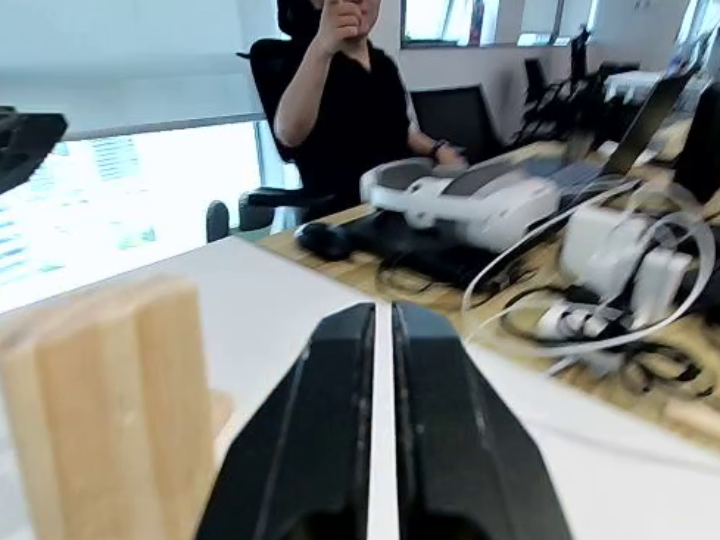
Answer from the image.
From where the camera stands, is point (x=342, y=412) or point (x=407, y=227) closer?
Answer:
point (x=342, y=412)
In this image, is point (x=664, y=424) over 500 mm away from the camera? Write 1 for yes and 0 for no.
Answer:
0
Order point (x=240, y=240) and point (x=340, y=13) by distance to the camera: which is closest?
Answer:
point (x=240, y=240)
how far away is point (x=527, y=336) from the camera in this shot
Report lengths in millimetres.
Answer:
478 mm
